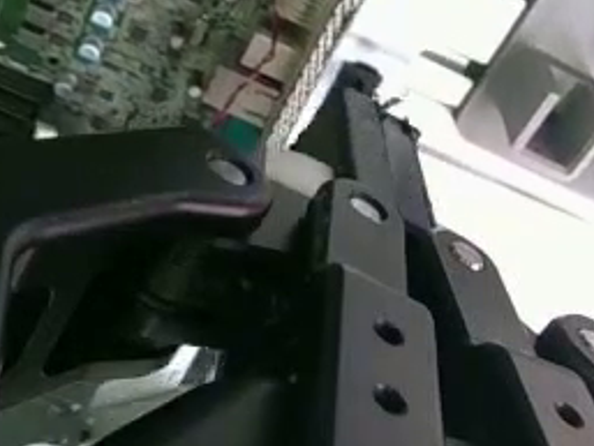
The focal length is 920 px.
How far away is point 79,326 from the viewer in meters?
0.10

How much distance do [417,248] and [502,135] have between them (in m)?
0.27

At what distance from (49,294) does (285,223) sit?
3.5 centimetres

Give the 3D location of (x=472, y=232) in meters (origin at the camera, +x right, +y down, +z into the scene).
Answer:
(0.081, 0.004, 0.422)

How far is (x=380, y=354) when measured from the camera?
91mm

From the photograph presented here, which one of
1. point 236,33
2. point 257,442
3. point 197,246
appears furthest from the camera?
point 236,33

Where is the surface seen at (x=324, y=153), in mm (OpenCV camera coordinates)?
(5, -11, 151)

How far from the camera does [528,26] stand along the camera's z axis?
1.183 feet

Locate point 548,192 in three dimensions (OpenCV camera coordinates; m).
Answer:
(0.113, -0.014, 0.409)

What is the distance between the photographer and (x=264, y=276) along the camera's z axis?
0.371 ft

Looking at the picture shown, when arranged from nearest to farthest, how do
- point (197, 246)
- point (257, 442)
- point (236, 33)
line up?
point (257, 442)
point (197, 246)
point (236, 33)

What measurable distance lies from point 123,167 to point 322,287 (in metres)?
0.03

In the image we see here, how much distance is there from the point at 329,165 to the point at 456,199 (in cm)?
27.7

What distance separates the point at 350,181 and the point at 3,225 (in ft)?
0.18

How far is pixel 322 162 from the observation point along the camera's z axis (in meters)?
0.15

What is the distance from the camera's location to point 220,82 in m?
0.33

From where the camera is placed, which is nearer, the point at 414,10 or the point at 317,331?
the point at 317,331

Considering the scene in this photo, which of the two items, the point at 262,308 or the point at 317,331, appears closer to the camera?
the point at 317,331

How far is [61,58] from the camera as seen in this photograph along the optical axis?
1.181 feet

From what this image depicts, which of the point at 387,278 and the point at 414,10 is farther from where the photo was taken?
the point at 414,10

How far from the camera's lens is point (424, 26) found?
0.37m

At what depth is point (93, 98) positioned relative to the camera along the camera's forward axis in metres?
0.37
